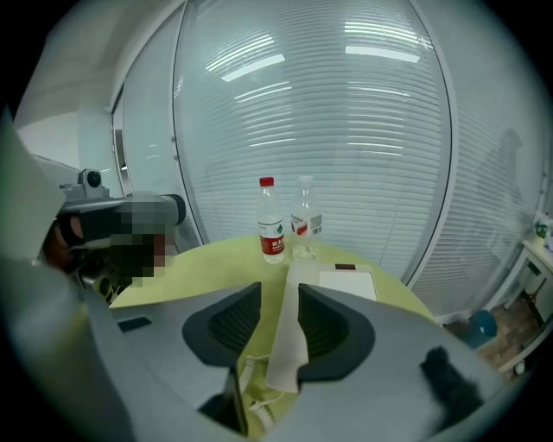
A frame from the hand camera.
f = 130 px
Could you estimate how far the point near column 289, row 332 is from the camera? No need to be exact. Spell it out.
One hundred sixty-six millimetres
Range to the spot at pixel column 395, row 262? No need to be exact. Spell it out.
Four hundred twenty-one millimetres
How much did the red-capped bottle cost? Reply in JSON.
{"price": null, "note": "can't tell from the photo"}
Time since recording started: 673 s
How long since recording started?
It has been 673 seconds since recording started.
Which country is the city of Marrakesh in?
Marrakesh is in Morocco.
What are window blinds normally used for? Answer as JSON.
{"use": "blocking light and giving privacy"}
Depth reading at the spot at pixel column 308, row 138? No need to be exact. Spell it out.
Three hundred sixty-five millimetres
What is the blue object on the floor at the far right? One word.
Bin
